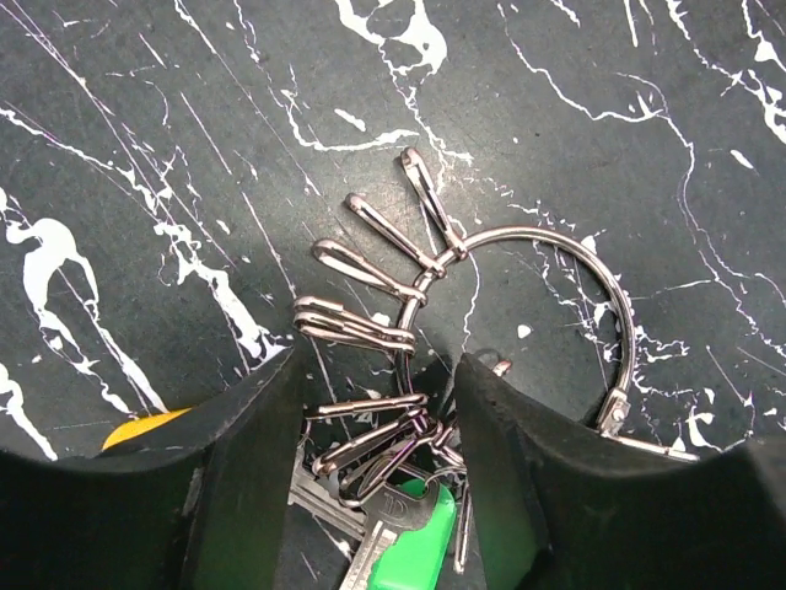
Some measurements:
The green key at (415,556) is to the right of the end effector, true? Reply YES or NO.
YES
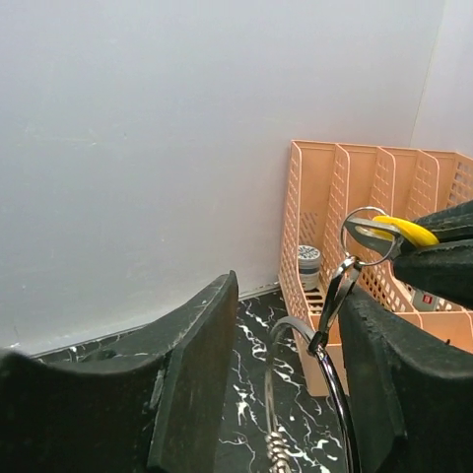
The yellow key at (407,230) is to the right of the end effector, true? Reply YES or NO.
YES
